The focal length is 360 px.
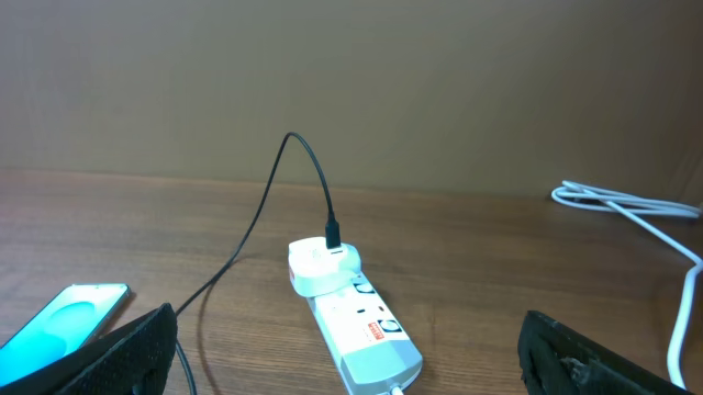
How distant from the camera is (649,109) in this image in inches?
21.67

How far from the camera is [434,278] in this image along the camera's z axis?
41.4cm

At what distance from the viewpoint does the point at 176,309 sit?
1.170 ft

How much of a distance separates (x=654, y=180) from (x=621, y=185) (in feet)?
0.17

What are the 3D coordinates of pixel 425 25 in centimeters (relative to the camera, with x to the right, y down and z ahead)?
(11.5, -25.3, 52.5)

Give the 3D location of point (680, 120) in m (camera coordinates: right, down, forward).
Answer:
(0.520, -0.119, 0.553)

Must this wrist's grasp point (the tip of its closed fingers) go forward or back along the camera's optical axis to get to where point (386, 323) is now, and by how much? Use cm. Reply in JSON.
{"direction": "forward", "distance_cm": 22.2}

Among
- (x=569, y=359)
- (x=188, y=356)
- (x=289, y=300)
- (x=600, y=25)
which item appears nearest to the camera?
(x=569, y=359)

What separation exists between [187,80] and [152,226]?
251mm

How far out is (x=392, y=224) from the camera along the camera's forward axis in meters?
0.53

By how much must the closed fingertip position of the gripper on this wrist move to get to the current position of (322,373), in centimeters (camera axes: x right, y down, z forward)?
(-2.1, 11.3, 20.0)

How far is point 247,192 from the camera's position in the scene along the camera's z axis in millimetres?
612

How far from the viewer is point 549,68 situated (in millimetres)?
538

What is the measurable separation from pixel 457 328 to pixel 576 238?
280mm

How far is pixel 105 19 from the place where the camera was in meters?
0.56

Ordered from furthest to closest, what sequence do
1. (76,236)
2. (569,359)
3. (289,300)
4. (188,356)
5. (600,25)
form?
(600,25) > (76,236) > (289,300) > (188,356) > (569,359)

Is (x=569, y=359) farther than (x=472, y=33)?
No

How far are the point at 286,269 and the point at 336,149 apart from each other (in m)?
0.27

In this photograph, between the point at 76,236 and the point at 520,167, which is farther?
the point at 520,167

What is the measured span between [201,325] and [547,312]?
0.35 meters

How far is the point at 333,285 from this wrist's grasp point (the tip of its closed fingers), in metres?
0.26

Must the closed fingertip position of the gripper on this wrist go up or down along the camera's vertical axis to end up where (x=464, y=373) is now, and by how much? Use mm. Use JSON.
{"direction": "down", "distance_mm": 114}

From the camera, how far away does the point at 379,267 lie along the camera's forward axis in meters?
0.43

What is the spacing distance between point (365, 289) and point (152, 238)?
0.30 meters

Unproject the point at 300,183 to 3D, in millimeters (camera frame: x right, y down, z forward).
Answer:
(-87, -23, 653)

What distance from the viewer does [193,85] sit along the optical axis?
0.59 meters

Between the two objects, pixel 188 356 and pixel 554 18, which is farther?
pixel 554 18
